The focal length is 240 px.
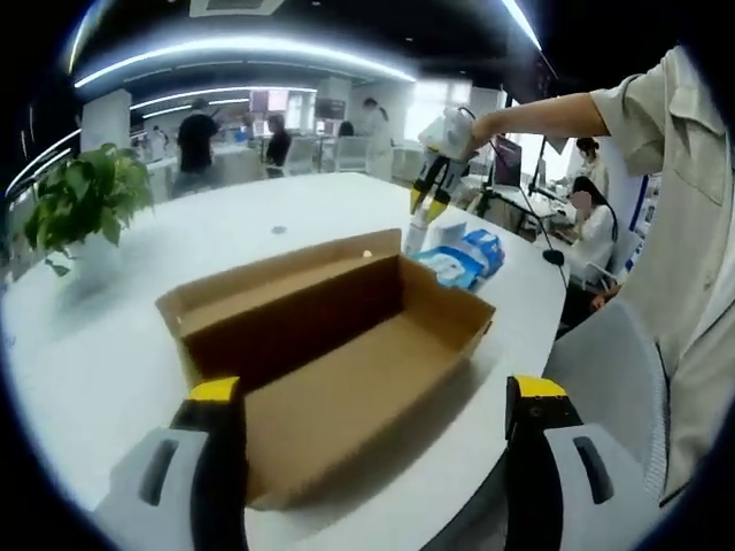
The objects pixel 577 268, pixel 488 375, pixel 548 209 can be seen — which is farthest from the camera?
pixel 577 268

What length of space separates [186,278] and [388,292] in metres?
0.368

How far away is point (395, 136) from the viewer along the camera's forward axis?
4.612 metres

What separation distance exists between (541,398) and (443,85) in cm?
572.6

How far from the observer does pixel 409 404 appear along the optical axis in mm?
233

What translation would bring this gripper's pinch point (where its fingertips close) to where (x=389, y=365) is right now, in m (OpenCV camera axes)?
(0.019, 0.061, 0.152)

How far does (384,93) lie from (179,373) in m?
6.226

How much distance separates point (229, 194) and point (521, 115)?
0.946 metres

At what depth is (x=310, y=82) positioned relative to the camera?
155.48 inches

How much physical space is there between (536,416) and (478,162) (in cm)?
494.4

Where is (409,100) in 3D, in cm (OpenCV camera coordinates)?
(75.1, -391.4, 446.2)

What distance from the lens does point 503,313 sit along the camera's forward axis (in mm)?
388

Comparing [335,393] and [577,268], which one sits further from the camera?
[577,268]

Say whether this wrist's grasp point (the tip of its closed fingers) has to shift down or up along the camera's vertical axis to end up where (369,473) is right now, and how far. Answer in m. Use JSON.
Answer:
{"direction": "down", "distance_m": 0.132}

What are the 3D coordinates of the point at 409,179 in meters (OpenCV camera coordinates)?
(0.653, -1.842, 4.519)

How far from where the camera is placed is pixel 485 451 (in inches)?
7.27

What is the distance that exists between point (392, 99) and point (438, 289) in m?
5.892

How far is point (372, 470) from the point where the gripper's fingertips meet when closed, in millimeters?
137

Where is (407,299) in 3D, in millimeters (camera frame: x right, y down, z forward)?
(44, 37, 347)

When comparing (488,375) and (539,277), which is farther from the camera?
(539,277)

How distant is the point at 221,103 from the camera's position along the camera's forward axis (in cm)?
316.5

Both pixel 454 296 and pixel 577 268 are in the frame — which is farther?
pixel 577 268

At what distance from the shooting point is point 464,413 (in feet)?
0.743

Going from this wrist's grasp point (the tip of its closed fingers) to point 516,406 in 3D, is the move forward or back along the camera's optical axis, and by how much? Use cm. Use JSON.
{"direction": "back", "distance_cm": 5.0}

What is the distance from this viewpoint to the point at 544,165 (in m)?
1.443

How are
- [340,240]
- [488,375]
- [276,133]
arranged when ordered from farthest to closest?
1. [276,133]
2. [340,240]
3. [488,375]

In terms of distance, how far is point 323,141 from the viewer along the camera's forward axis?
3.480 meters
